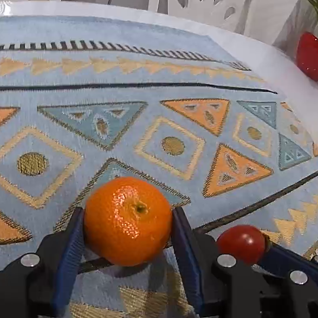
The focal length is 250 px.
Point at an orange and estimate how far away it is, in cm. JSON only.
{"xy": [127, 220], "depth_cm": 10.2}
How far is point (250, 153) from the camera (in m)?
0.207
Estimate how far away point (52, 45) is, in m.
0.226
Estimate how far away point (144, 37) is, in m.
0.312
